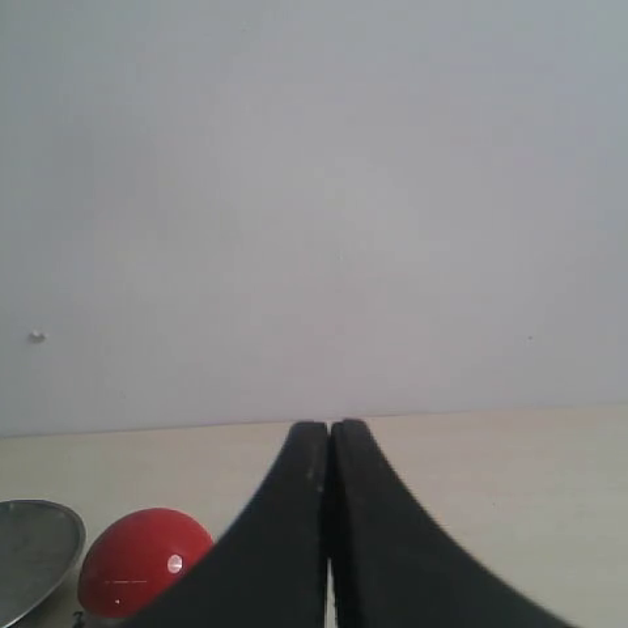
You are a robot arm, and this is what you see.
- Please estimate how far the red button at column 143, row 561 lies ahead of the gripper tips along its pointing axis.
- 22.7 centimetres.
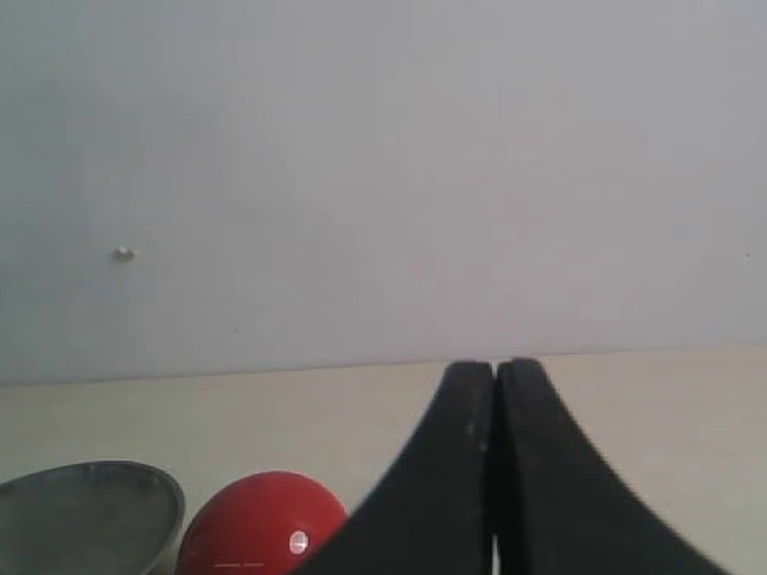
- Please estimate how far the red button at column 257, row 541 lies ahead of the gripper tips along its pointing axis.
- 22.6 centimetres.
